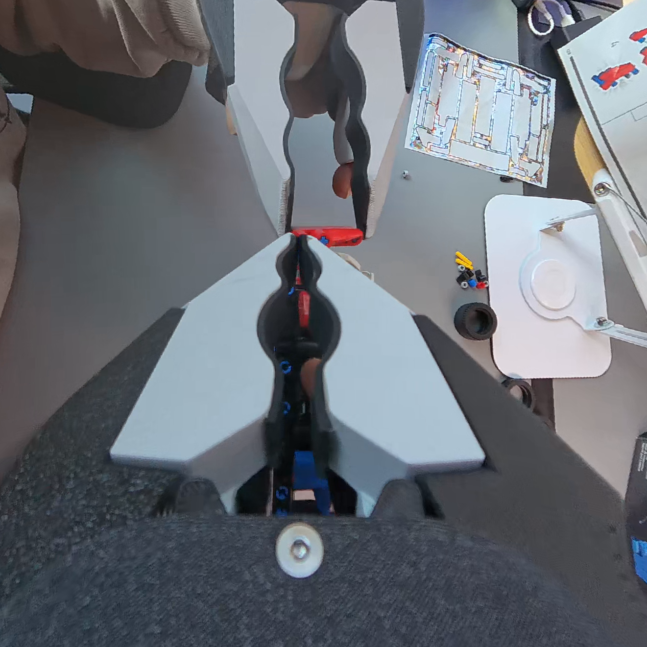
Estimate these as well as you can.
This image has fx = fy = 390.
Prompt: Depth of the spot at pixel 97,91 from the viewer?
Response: 0.359 metres

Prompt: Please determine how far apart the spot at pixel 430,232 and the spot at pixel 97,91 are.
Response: 0.394 metres

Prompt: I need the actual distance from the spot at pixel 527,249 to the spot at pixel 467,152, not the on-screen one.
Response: 0.144 metres

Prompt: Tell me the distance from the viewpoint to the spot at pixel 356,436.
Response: 0.072 metres

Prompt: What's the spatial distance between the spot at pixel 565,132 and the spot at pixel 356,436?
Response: 0.625 metres

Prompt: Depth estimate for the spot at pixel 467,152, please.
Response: 0.487 metres

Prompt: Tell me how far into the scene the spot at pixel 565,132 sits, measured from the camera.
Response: 0.526 metres

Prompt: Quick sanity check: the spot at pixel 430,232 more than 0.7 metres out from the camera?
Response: no

